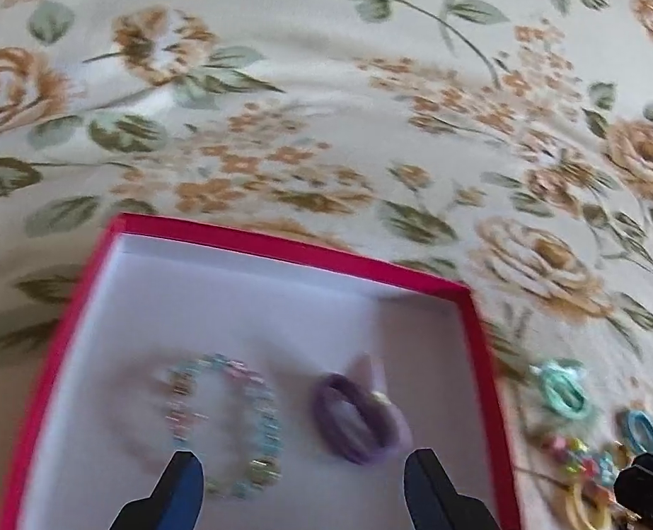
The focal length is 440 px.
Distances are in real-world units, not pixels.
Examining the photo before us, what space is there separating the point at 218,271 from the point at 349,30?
32.1cm

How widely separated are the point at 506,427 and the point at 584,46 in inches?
21.92

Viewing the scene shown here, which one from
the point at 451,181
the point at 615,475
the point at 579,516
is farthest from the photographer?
the point at 451,181

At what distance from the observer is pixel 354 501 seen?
173 mm

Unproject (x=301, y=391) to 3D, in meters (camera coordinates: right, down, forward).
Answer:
(-0.012, 0.061, 0.206)

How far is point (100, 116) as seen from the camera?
32.8 centimetres

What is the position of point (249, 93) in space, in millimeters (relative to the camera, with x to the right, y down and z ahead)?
(-72, -170, 401)

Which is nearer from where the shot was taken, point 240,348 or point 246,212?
point 240,348

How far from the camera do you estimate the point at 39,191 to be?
0.879ft

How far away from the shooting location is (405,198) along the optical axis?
1.153 ft

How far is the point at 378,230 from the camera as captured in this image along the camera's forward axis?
1.044 ft

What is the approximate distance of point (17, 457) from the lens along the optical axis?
11.7 cm

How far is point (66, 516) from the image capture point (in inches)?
5.12

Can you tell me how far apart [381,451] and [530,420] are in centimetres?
11.4

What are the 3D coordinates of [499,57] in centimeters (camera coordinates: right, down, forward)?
(21.1, -26.4, 46.6)

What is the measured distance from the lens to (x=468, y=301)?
0.257 meters

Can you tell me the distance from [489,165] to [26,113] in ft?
1.492

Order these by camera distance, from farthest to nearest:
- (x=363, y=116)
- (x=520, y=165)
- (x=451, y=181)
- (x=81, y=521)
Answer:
(x=520, y=165) > (x=363, y=116) > (x=451, y=181) > (x=81, y=521)

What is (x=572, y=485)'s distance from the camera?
0.206 m

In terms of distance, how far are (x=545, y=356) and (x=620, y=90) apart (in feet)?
1.658

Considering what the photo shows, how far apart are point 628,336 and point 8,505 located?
440 millimetres

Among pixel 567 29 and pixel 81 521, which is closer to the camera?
pixel 81 521

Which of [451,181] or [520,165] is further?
[520,165]
